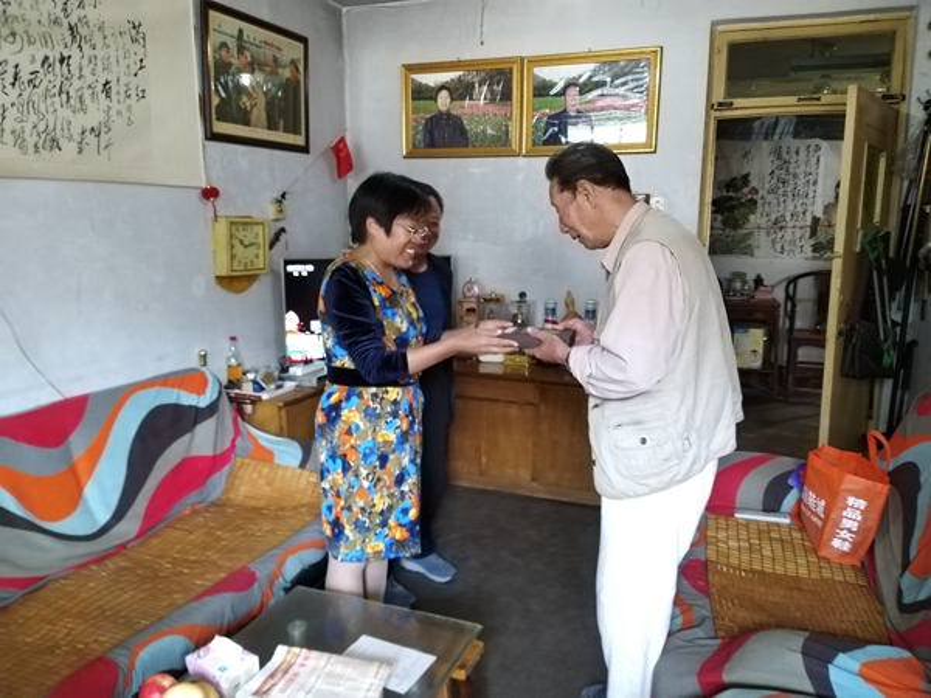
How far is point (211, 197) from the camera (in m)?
3.167
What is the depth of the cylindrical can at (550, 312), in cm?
401.6
